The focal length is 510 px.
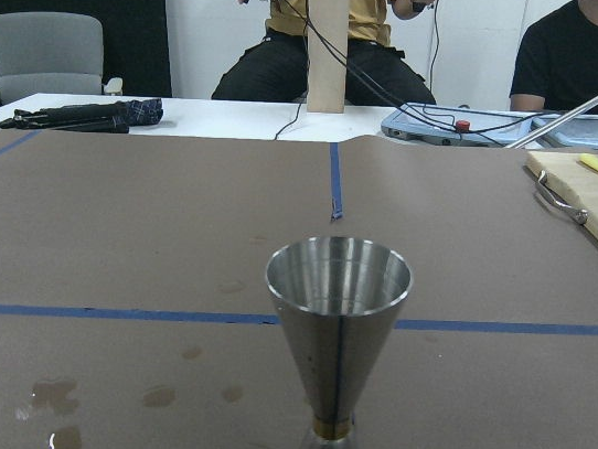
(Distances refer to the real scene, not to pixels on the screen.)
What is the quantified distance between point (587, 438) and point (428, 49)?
7.948 feet

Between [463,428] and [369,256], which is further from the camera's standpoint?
[463,428]

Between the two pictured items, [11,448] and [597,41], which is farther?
[597,41]

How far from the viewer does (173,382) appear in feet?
0.936

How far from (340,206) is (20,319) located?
0.285 meters

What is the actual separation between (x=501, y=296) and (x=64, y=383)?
0.286 m

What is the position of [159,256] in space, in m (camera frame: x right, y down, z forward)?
(-0.109, 0.025, 0.409)

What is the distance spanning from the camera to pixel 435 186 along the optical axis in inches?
21.80

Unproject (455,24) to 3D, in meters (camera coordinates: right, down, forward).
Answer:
(0.736, -0.942, 2.375)

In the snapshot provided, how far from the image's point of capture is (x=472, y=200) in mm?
524

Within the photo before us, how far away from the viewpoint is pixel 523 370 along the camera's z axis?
0.968 feet

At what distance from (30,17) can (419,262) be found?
2311mm

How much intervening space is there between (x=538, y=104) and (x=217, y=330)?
143.1 cm

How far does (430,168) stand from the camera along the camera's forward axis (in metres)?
0.609

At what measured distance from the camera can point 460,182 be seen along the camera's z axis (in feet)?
1.867

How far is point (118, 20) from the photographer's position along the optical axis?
7.458 feet

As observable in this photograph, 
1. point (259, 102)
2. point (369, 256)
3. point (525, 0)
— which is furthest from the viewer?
point (525, 0)

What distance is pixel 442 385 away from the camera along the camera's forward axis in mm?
284

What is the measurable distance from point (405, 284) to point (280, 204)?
1.126 feet

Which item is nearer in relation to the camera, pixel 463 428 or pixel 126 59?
pixel 463 428

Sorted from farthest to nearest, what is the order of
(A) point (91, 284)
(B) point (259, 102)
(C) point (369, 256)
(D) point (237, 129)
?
(B) point (259, 102), (D) point (237, 129), (A) point (91, 284), (C) point (369, 256)

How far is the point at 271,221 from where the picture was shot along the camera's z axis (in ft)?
1.541

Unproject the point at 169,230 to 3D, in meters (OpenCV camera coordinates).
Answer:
(-0.112, 0.005, 0.450)
